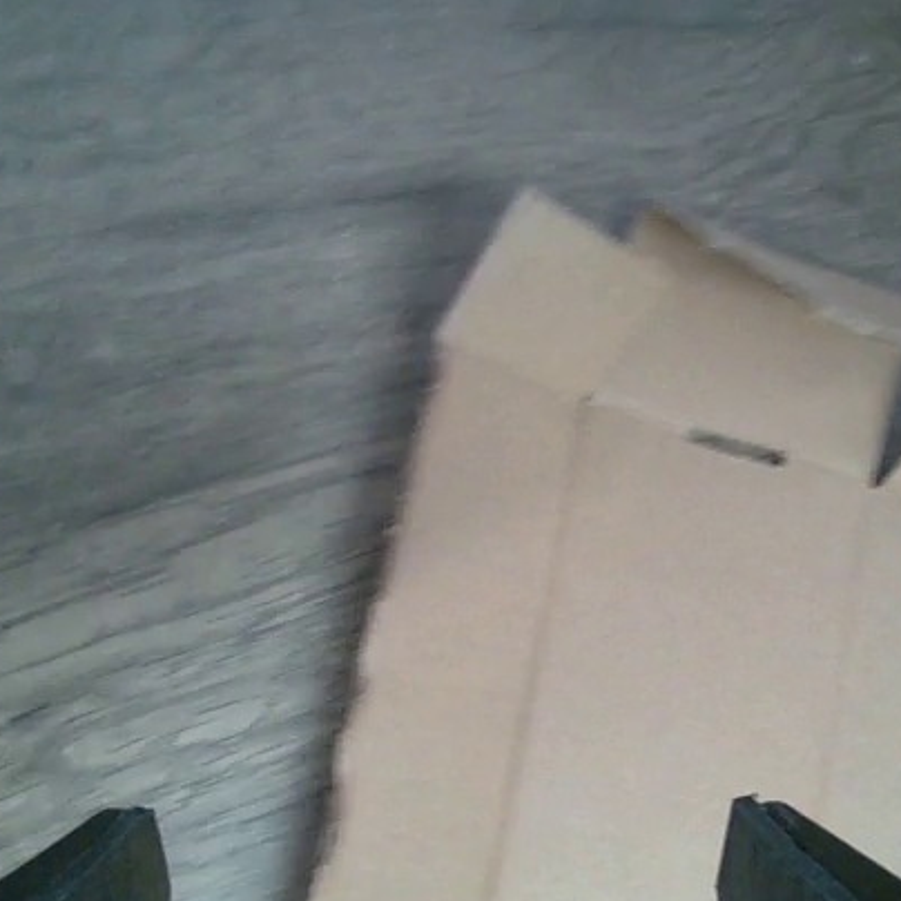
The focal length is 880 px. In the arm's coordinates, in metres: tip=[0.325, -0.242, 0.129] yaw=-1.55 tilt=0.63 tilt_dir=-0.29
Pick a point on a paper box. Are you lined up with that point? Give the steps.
Paper box: pixel (661, 607)
Going straight down, the gripper lands at: (339, 762)
Gap right in the picture ≈ 0.085 m
Gap up in the picture ≈ 0.037 m
Picture right, in the arm's axes = (cos(yaw), sin(yaw)) = (cos(-1.55), sin(-1.55)) = (0.021, -1.000)
Picture up, in the arm's axes = (-sin(yaw), cos(yaw)) = (1.000, 0.021)
Move = gap right × picture right + gap up × picture up = 0.085 × (0.021, -1.000) + 0.037 × (1.000, 0.021) = (0.039, -0.084) m
New position = tip + move = (0.325, -0.242) + (0.039, -0.084) = (0.364, -0.326) m
Distance to move = √(0.039² + (-0.084)²) = 0.093 m
Lined up (within 0.02 m)? 0.093 ≥ 0.02, so no
